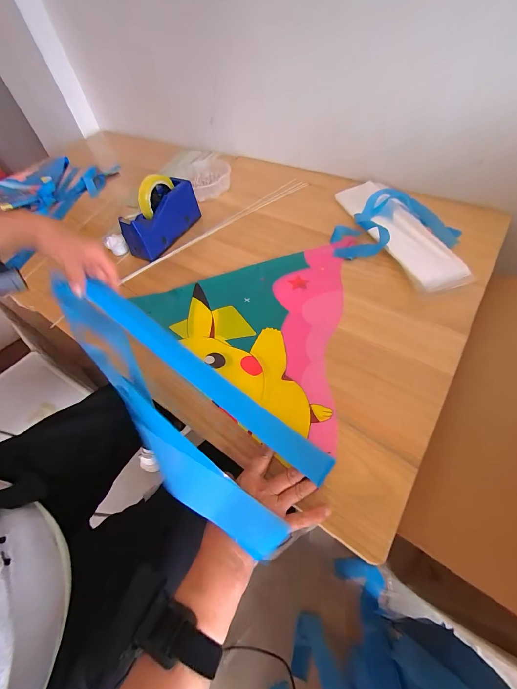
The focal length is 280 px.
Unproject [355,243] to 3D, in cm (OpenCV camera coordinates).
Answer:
(21.4, -22.5, 61.4)

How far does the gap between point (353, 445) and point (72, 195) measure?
1195 mm

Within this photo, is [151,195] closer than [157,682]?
No

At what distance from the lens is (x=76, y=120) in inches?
49.77

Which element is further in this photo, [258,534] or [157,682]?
[258,534]

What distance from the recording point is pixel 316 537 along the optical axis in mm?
755

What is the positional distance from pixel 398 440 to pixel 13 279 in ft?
1.872

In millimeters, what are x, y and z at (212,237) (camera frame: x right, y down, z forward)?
(-115, -267, 690)

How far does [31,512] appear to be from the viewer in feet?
1.044

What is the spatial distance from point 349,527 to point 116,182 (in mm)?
1232

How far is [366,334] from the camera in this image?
19.29 inches

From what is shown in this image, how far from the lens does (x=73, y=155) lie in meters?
1.386

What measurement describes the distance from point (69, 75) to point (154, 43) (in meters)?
0.593

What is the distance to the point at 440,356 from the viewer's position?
44.9 cm

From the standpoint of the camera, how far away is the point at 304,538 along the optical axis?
2.494 ft

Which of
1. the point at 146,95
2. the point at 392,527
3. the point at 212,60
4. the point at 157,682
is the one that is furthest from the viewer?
the point at 146,95

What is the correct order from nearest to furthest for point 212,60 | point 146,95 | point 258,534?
1. point 258,534
2. point 212,60
3. point 146,95

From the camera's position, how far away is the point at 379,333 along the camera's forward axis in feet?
1.608

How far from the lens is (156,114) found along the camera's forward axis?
1.143 metres

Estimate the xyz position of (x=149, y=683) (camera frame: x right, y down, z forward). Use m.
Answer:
(-0.083, 0.258, 0.210)

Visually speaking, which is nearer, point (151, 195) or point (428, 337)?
point (428, 337)

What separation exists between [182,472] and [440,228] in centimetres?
72.9

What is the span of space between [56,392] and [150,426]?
0.593 meters
